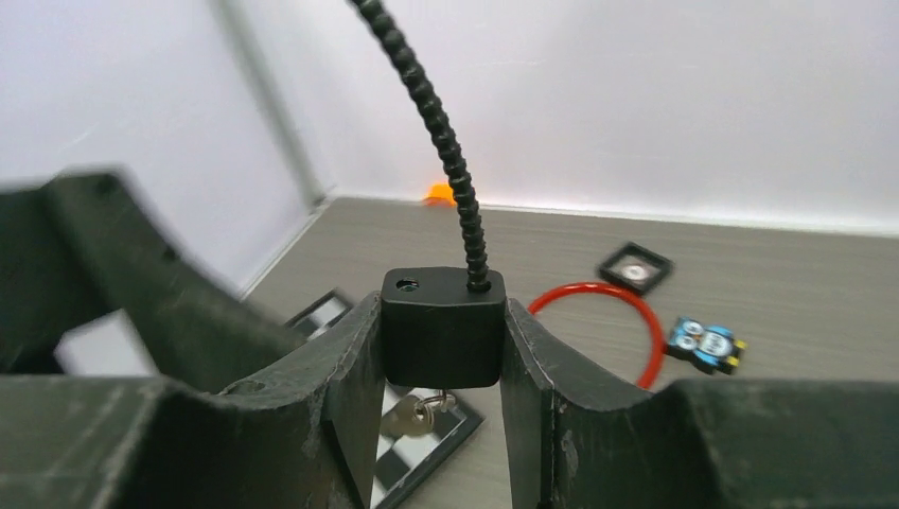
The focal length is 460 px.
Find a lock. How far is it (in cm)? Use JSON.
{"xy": [441, 320], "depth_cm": 12.3}
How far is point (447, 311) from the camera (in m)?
0.121
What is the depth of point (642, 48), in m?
0.567
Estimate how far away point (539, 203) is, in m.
0.772
